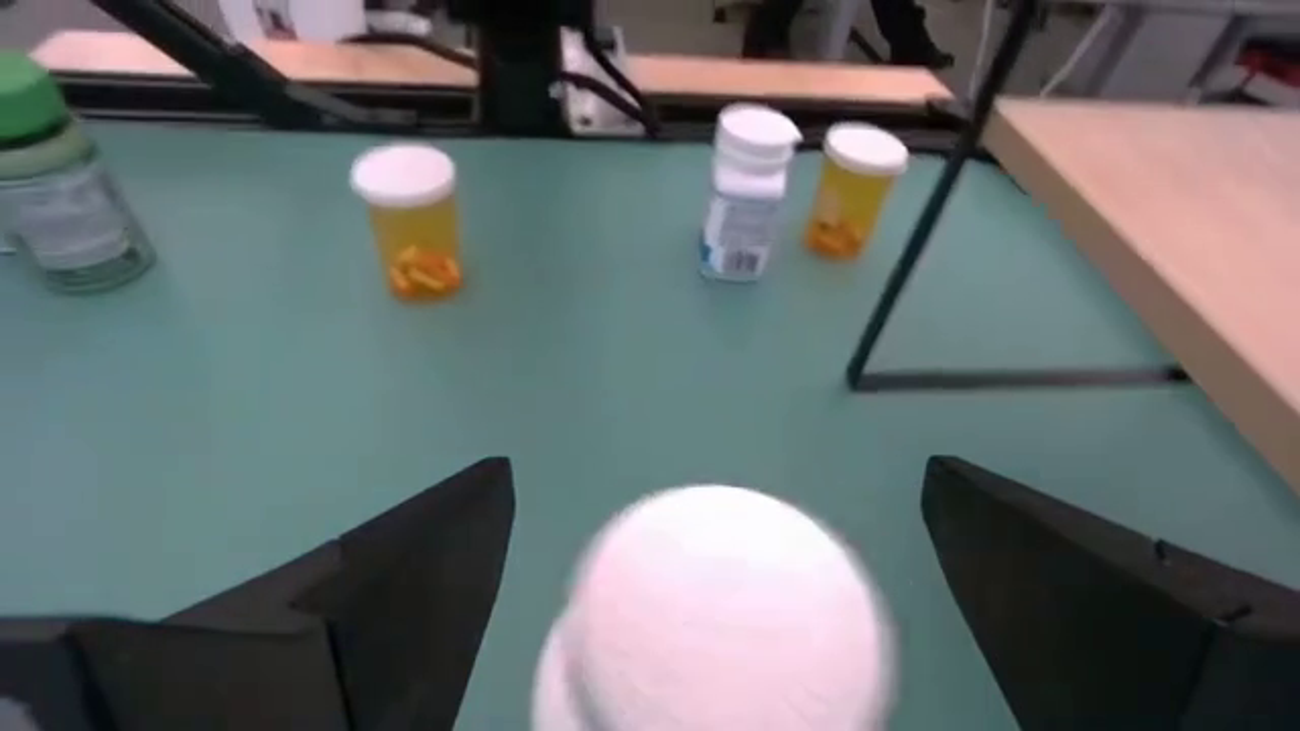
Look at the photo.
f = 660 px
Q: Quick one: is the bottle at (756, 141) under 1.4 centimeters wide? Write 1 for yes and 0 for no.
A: 0
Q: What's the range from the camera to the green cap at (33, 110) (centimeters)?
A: 26.9
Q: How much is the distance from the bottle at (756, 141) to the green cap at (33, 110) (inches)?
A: 12.2
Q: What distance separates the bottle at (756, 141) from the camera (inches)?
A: 12.6
